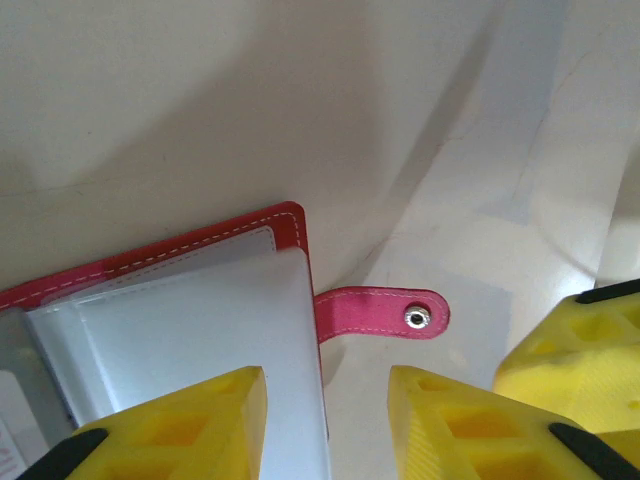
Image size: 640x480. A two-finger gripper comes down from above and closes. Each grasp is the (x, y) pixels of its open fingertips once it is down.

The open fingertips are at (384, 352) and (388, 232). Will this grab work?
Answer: Yes

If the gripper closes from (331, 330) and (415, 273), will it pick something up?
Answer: Yes

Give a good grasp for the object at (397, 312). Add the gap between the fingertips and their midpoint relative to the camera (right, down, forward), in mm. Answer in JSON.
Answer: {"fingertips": [[371, 257], [374, 347]], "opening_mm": 43, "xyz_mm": [21, 26, 159]}

